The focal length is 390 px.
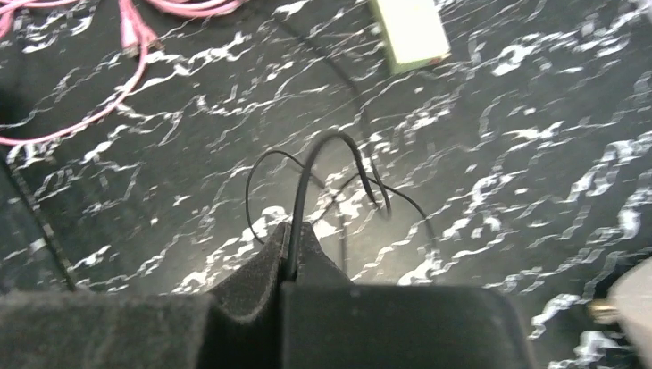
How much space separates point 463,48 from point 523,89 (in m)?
0.082

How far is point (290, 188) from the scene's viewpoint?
0.407 m

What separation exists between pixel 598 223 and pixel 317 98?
1.091 feet

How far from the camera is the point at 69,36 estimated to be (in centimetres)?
41.3

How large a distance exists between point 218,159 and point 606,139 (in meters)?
0.427

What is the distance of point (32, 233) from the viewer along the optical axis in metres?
0.386

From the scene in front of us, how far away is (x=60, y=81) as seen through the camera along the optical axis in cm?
40.6

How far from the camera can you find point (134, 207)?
0.395 meters

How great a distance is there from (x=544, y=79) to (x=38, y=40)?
0.564 m

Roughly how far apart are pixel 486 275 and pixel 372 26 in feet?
0.976

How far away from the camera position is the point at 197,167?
40.4 centimetres

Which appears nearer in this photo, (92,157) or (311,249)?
(311,249)

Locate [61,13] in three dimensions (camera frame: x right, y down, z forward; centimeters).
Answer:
(-29.4, -18.9, 41.5)

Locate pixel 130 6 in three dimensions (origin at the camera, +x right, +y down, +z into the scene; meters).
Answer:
(-0.212, -0.193, 0.410)

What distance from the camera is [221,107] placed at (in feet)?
1.356

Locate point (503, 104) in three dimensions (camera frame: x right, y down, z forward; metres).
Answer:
(0.196, -0.088, 0.434)

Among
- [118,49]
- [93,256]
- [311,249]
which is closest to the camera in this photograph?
[311,249]

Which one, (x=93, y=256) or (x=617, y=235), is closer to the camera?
(x=93, y=256)

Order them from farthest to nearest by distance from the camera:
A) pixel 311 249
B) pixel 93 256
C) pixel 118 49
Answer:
pixel 118 49, pixel 93 256, pixel 311 249

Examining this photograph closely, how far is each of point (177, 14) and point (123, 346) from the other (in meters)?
0.463

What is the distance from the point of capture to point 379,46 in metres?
0.433

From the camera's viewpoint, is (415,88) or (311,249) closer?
(311,249)

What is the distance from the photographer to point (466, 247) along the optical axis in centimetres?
41.1
